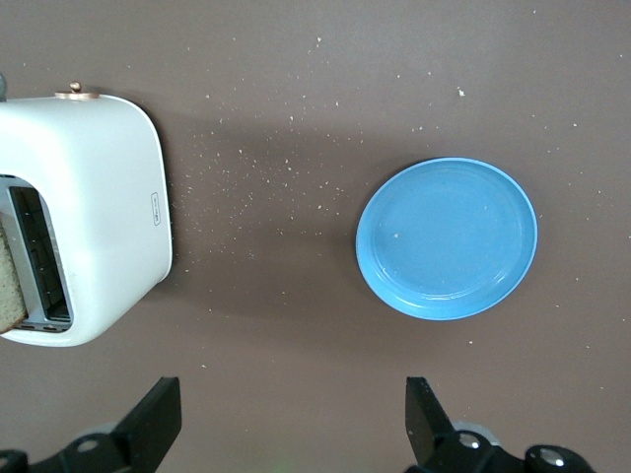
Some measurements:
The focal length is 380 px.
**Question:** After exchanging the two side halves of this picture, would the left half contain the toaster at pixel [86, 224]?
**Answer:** No.

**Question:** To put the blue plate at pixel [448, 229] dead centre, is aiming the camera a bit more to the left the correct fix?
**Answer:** No.

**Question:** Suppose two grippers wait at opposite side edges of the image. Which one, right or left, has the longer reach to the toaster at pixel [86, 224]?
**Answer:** Right.

